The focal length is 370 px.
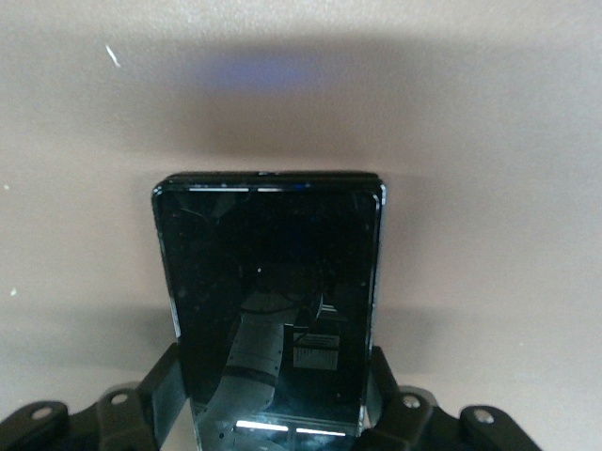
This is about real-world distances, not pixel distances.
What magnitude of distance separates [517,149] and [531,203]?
0.020 metres

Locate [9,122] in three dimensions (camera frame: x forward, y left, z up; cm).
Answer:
(11.1, 9.0, 3.2)

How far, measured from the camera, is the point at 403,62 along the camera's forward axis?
0.103 m

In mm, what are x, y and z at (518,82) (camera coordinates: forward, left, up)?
(105, -63, 42)

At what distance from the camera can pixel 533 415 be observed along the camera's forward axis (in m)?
0.166

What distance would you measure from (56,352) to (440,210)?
164mm

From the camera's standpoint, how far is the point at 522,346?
148mm

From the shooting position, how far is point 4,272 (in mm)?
134

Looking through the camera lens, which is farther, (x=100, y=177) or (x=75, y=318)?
(x=75, y=318)

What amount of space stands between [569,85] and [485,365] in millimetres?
111

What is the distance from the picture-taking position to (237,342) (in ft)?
0.437

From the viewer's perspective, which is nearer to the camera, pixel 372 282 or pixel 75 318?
pixel 372 282

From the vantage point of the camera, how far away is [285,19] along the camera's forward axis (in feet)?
0.323

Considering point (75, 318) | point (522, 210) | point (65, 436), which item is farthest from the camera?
point (75, 318)

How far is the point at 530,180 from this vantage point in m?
0.118

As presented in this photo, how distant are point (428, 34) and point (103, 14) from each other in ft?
0.293

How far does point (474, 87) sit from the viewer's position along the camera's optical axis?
10.6 centimetres

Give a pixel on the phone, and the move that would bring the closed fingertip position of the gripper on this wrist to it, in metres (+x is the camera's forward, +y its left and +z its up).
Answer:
(273,282), offset (-0.041, -0.001, 0.041)
